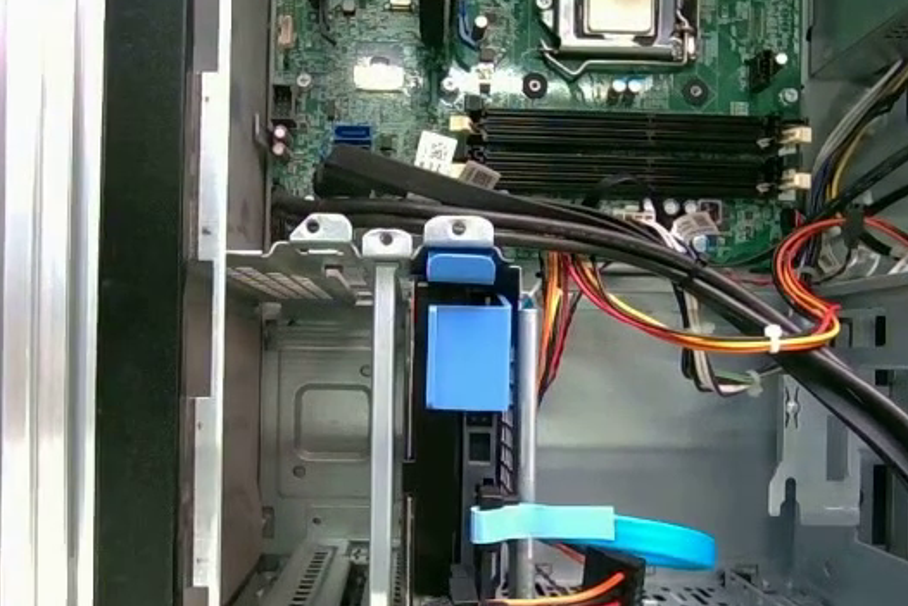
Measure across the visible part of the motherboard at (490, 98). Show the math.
Actual size ≈ 24.2 cm
Opposite edges: (271, 98), (800, 98)
Apparent size = 800 - 271 = 529 px
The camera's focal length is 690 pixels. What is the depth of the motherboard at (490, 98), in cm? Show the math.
Distance = focal length · actual size / apparent size = 690 · 24.2 / 529 = 31.6 cm
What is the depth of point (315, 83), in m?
0.309
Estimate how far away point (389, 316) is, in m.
0.173
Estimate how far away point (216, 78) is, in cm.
15.9
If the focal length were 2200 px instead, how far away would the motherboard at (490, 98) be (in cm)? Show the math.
Distance = focal length · actual size / apparent size = 2200 · 24.2 / 529 = 100.6 cm
